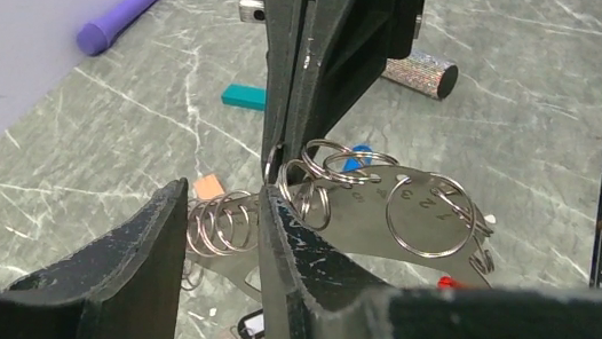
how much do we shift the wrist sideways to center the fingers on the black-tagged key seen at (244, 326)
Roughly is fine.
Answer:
7 millimeters to the right.
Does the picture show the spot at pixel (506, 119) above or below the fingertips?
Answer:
Above.
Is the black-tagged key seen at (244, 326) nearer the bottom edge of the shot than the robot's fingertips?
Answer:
Yes.
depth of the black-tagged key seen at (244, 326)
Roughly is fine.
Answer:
393 millimeters.
